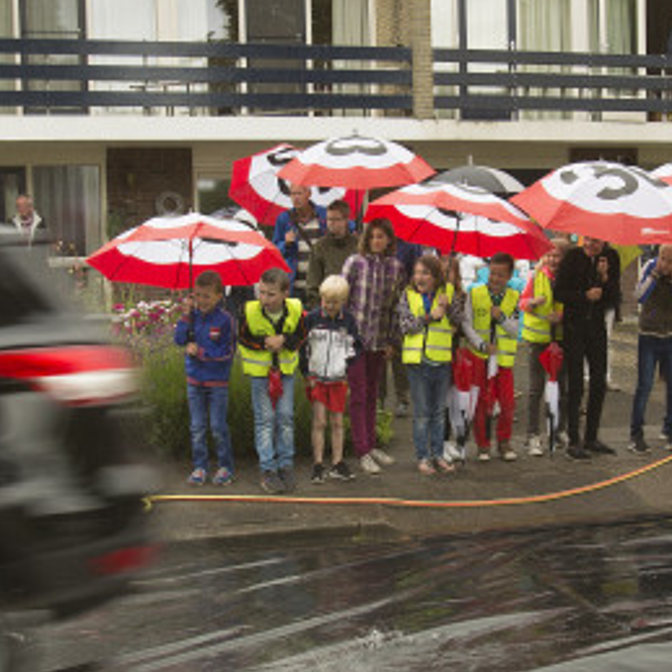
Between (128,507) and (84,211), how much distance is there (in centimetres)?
1729

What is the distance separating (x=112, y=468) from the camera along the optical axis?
500cm

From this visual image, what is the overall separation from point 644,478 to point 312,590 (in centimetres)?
407

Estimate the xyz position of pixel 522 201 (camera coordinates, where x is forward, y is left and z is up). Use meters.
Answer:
(10.93, -1.45, 1.05)

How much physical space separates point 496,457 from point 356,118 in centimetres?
1178

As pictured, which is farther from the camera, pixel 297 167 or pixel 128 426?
pixel 297 167

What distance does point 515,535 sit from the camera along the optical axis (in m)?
8.69

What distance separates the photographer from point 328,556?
8254 millimetres

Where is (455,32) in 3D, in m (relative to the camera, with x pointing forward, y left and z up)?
(23.61, -2.00, 5.07)

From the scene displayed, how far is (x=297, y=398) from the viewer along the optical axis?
11.4 m

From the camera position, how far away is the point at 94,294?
1471cm

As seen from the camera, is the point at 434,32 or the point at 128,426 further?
the point at 434,32

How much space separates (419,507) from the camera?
9.61 metres

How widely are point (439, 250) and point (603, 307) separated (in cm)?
142

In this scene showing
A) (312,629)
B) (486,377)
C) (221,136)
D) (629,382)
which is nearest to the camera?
(312,629)

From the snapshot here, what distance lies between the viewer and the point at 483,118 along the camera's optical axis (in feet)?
74.7

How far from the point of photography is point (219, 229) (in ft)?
34.8

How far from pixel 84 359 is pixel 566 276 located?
23.0ft

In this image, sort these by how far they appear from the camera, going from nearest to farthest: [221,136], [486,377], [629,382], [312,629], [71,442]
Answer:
[71,442], [312,629], [486,377], [629,382], [221,136]

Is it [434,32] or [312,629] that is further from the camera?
[434,32]

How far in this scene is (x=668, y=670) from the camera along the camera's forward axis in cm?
573

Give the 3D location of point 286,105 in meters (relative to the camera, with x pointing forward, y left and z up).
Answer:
(21.79, 0.75, 3.54)

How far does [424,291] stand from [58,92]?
37.4 feet
